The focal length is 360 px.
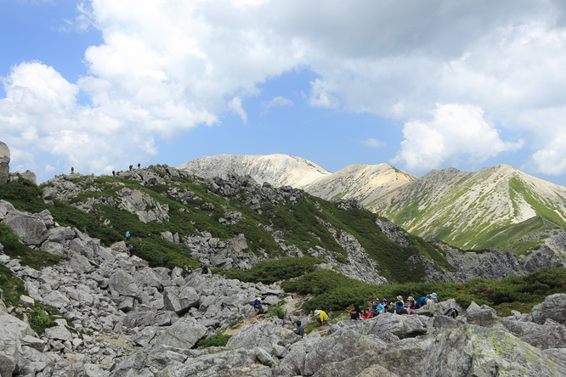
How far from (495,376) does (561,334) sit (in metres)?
8.85

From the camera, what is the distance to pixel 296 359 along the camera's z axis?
15.1m

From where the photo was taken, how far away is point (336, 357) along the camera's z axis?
1444cm

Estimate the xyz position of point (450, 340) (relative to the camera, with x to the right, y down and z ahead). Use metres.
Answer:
(4.35, 4.01, 9.12)

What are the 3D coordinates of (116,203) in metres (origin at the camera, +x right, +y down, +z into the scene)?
(-31.13, 3.23, 67.71)

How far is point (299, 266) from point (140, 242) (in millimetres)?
22991

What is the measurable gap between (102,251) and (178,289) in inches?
450

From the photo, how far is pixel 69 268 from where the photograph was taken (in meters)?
34.4

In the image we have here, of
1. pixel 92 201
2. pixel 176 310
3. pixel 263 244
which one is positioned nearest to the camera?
pixel 176 310

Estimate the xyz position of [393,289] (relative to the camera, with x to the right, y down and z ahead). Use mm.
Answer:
(10751, 10062, 34804)

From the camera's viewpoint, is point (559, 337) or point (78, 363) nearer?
point (559, 337)

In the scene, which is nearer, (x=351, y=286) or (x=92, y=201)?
(x=351, y=286)

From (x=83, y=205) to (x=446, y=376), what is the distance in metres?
67.9

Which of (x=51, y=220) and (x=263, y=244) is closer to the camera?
(x=51, y=220)

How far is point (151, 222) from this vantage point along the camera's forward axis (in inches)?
2619

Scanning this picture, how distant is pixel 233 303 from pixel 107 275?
13.7 m

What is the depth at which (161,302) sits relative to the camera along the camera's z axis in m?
33.5

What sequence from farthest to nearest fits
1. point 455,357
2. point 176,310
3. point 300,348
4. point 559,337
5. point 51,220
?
point 51,220
point 176,310
point 300,348
point 559,337
point 455,357

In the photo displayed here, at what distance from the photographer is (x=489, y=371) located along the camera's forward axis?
728 cm

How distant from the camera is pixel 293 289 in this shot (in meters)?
38.9

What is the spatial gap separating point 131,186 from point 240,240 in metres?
26.3

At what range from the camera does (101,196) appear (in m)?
68.2

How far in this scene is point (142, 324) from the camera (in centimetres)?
3035
